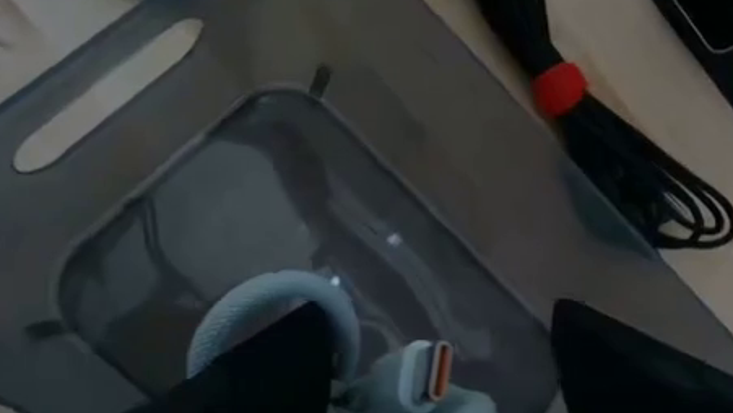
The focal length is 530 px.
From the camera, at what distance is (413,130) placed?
0.23 m

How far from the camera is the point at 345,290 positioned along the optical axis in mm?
206

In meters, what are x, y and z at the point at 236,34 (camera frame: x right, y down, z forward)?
(-0.051, -0.068, 0.216)

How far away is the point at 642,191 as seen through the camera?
0.23 meters

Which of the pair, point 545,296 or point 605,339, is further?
point 545,296

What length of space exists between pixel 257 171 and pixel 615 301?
0.17 m

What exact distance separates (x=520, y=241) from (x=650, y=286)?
2.86 inches

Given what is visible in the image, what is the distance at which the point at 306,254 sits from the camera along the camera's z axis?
0.20 m

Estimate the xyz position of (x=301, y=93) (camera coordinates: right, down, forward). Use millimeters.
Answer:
(-26, -45, 217)

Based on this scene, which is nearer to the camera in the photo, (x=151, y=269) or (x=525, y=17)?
(x=151, y=269)

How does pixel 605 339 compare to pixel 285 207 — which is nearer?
pixel 605 339

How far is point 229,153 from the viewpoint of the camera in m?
0.21

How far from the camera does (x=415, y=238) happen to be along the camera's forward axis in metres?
0.22

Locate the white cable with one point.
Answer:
(371, 408)

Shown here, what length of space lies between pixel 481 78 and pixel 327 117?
0.244 ft

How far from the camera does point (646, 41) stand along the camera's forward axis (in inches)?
10.46

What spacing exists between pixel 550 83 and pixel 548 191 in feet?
0.16

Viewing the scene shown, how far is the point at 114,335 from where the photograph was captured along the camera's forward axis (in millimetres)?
185
